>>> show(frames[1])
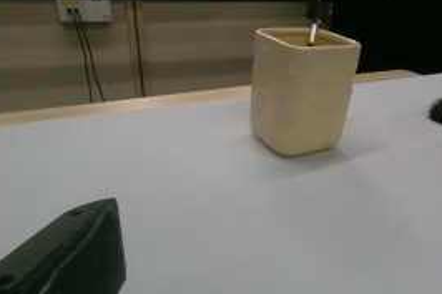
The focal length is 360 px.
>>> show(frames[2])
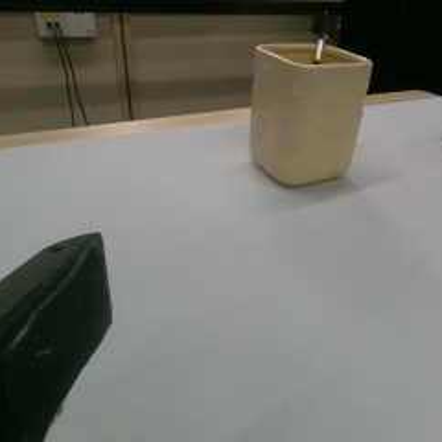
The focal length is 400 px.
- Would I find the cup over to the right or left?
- Right
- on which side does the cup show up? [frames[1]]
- Right
